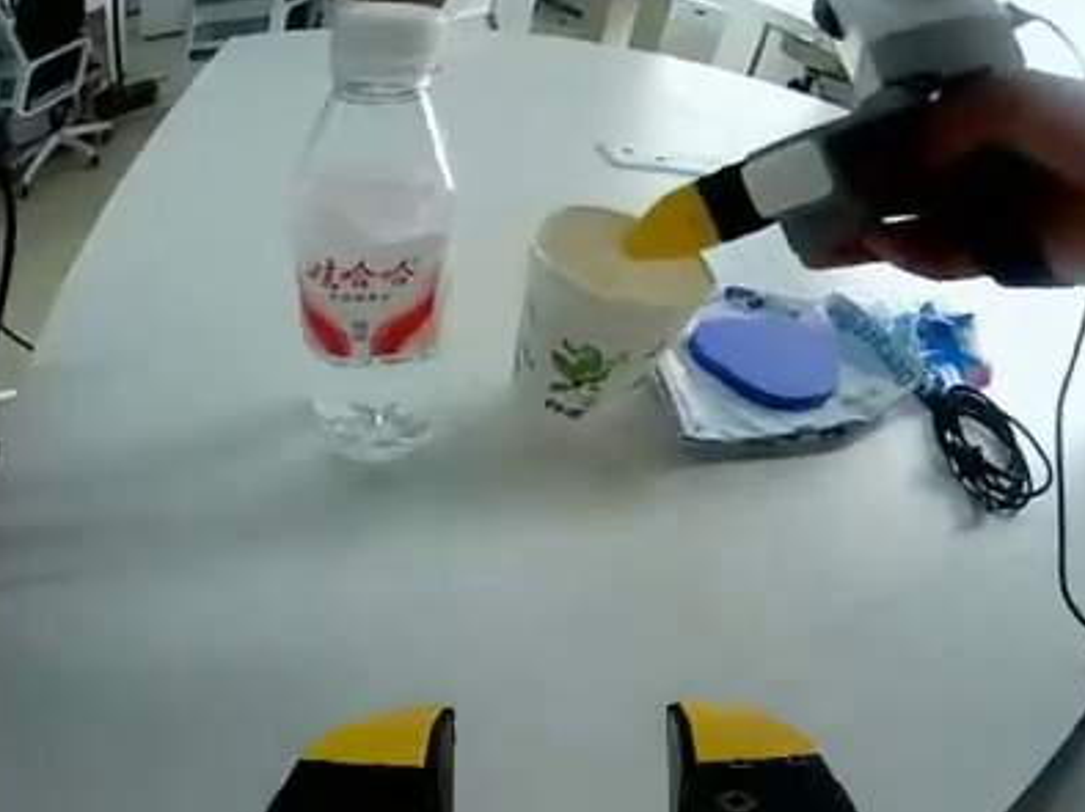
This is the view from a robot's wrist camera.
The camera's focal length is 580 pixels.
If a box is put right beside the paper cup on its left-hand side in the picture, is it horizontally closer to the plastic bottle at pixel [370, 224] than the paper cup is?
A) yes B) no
A

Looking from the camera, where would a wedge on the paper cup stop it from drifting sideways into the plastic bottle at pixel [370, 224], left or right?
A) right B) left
B

